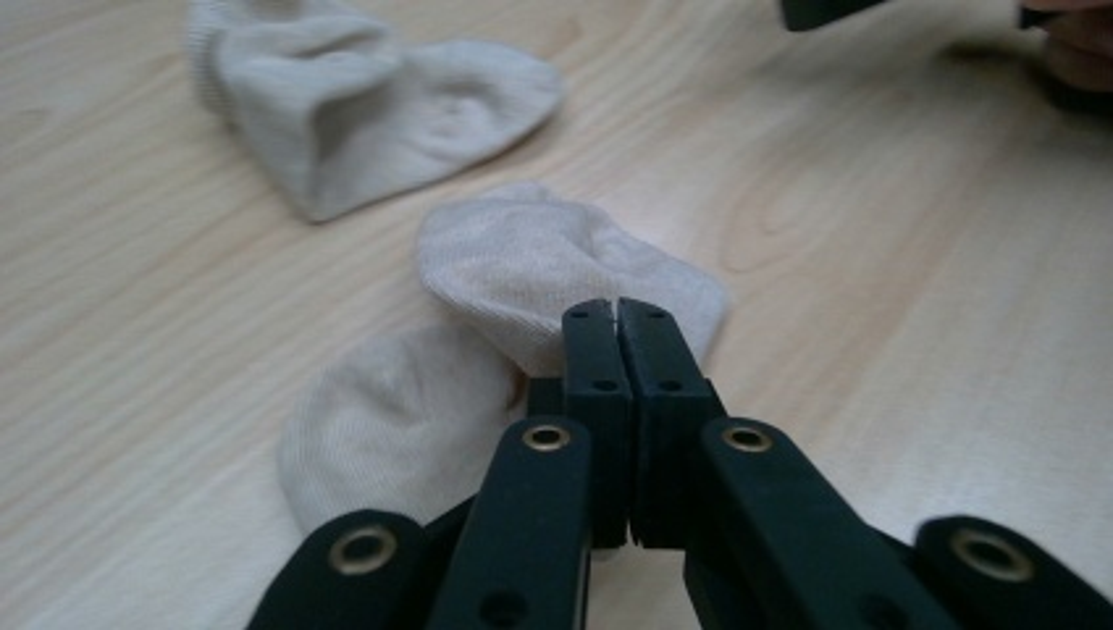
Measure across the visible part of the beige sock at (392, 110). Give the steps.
True size ≈ 10.9 cm
Endpoints: (216, 110), (552, 110)
Size in the image = 552 − 216 = 336 px
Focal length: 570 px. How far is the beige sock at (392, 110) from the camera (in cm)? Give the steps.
Distance = focal length × true size / size in the image = 570 × 10.9 / 336 = 18.5 cm
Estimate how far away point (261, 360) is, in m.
0.147
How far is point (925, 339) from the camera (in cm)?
15.6
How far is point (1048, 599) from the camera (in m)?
0.051
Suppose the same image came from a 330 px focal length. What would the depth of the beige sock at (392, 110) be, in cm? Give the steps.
Distance = focal length × true size / size in the image = 330 × 10.9 / 336 = 10.7 cm
